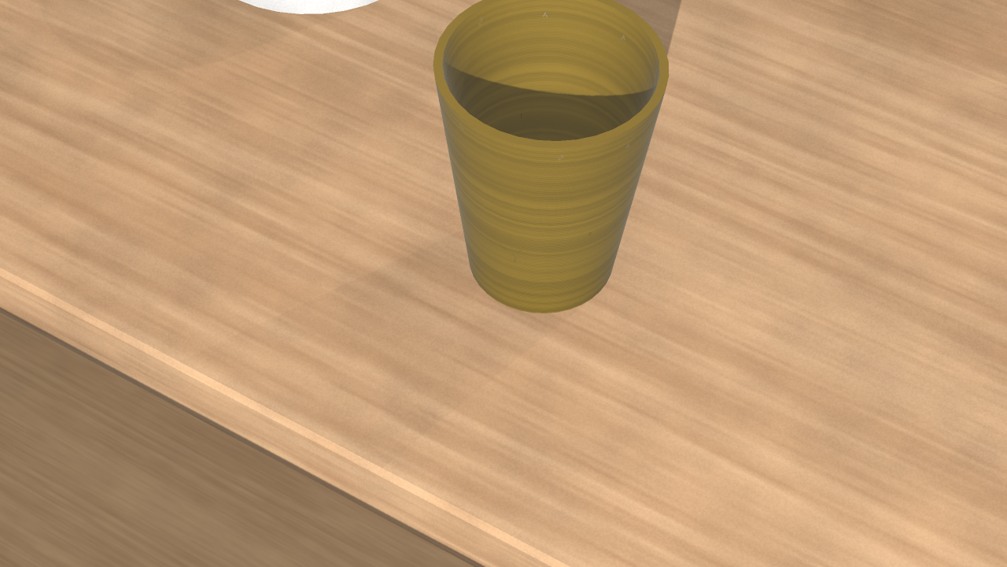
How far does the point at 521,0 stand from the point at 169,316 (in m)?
0.166

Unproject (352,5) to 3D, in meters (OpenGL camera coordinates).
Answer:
(-0.063, 0.116, -0.672)

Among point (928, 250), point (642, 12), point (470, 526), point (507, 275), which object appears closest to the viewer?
point (470, 526)

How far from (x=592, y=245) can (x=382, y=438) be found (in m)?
0.095

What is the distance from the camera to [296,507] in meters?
1.220

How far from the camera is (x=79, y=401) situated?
1.280 m

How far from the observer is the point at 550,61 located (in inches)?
21.87

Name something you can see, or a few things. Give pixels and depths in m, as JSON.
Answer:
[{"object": "cup", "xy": [547, 90], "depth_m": 0.564}]

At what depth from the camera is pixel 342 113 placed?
24.94 inches

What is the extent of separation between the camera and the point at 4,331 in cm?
132.3

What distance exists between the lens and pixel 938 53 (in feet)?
2.169

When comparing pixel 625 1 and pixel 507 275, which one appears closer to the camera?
pixel 507 275

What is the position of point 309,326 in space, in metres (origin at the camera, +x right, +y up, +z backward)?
(-0.068, -0.015, -0.565)

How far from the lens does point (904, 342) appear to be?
1.853 ft

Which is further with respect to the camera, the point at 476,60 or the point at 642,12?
the point at 642,12

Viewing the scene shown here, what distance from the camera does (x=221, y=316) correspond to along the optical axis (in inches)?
22.34

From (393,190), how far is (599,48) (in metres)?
0.106

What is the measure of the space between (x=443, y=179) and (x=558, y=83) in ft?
0.235
